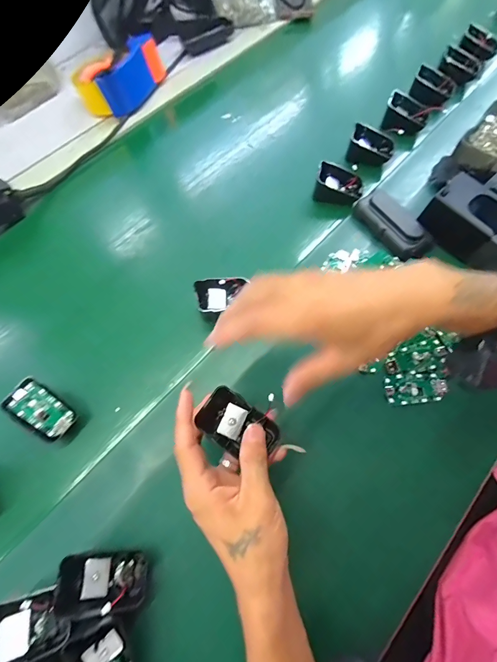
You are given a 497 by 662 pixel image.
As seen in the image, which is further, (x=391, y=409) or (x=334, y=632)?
(x=391, y=409)

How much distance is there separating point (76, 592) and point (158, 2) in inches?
39.42

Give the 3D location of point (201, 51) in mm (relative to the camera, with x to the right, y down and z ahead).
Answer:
(-93, -559, 641)

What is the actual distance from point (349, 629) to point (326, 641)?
22 mm

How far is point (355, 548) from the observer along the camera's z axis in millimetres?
297

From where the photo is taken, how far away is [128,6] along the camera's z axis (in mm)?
665

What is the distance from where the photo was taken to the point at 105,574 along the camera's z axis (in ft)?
0.922

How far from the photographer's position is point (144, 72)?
55.8 cm

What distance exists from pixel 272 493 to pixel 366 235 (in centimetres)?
34.8

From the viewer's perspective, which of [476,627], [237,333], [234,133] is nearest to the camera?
[237,333]

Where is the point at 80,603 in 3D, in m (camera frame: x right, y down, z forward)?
(-0.139, 0.227, 0.266)

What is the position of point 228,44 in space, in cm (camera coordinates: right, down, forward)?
(-4.1, -58.5, 65.2)

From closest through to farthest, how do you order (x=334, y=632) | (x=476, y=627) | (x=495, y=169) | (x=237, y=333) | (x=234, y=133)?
(x=237, y=333), (x=334, y=632), (x=476, y=627), (x=495, y=169), (x=234, y=133)

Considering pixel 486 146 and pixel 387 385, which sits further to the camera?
pixel 486 146

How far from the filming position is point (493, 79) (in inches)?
22.38

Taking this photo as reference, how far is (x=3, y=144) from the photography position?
583 millimetres

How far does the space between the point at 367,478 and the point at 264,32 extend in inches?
33.55

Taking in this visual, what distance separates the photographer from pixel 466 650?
0.312 m

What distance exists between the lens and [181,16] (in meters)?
0.698

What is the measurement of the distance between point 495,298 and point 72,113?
0.782m

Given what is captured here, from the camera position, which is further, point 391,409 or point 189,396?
point 391,409

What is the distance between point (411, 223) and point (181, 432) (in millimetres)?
373

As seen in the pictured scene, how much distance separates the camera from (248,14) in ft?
2.146
